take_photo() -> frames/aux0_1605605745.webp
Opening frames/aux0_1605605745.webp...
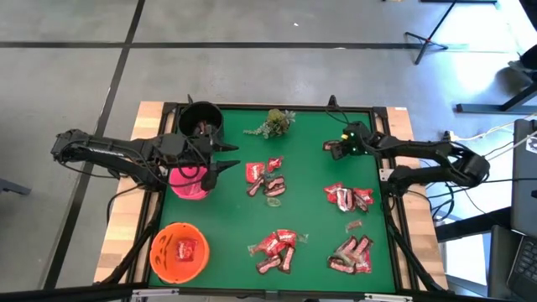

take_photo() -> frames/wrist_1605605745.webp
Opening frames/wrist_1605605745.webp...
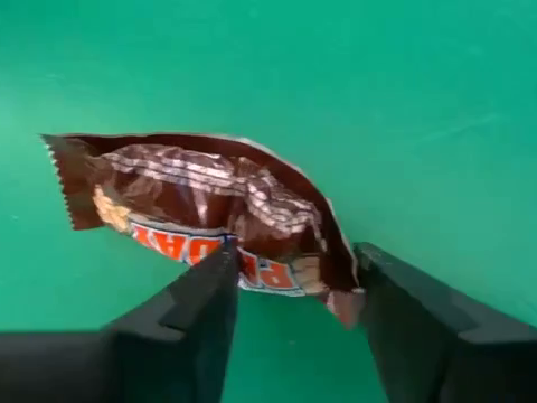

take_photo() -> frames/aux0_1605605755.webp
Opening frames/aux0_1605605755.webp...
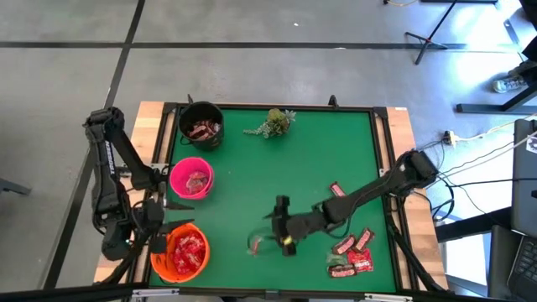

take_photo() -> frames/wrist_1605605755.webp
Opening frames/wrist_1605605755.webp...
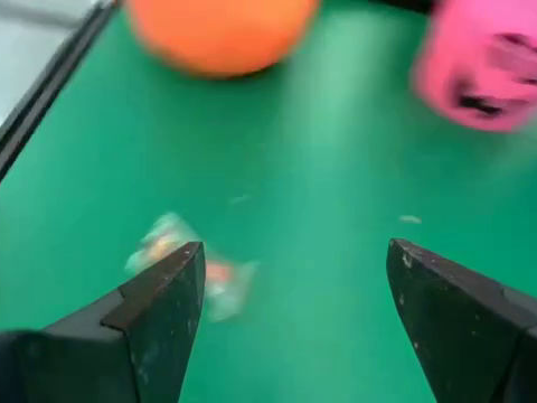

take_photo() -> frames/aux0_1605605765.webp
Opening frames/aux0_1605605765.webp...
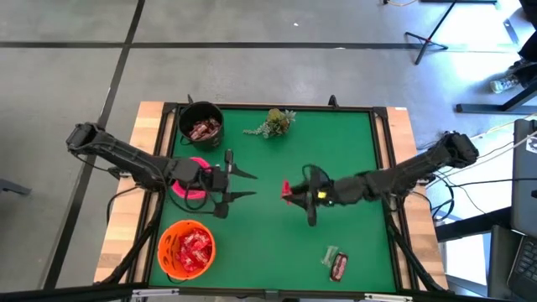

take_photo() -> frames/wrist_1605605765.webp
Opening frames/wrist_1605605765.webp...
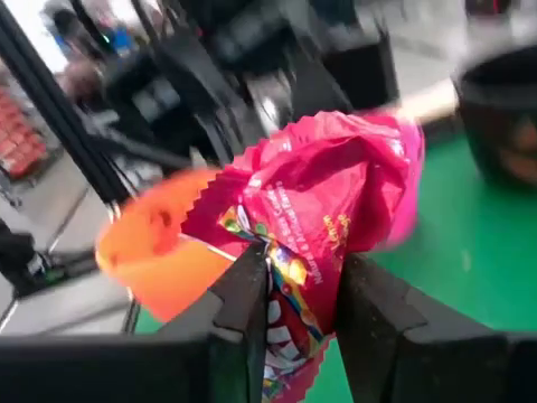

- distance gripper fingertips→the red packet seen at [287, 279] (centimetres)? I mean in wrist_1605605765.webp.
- 2.1 centimeters
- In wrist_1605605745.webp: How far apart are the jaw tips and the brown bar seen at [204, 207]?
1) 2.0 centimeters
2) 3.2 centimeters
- 2
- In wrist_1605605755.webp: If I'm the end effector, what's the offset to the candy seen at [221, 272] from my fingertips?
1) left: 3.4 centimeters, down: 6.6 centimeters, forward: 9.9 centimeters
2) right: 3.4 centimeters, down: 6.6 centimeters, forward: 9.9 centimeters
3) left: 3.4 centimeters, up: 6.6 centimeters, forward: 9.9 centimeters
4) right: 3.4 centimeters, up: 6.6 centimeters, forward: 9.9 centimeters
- 1
